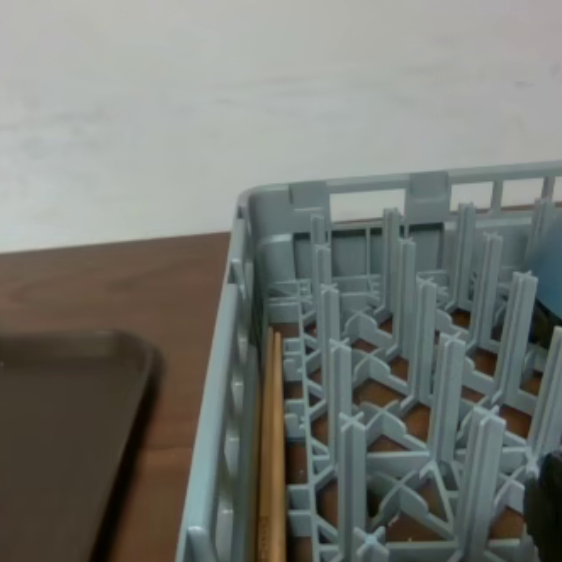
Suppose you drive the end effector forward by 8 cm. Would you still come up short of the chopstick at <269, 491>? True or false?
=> true
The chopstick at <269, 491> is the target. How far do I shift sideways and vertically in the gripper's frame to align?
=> 0.8 cm right and 12.4 cm down
